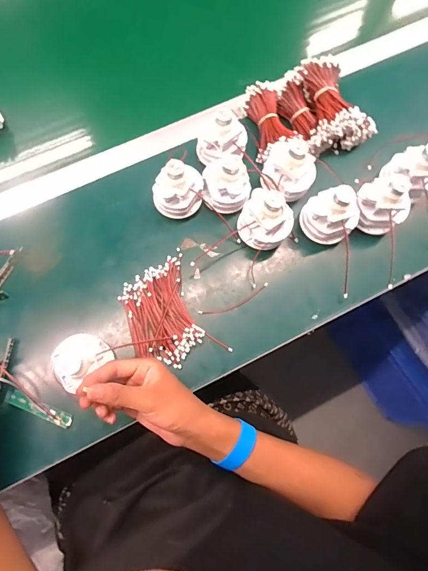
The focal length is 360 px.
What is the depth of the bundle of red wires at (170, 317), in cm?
48.4
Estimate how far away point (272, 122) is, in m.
0.532
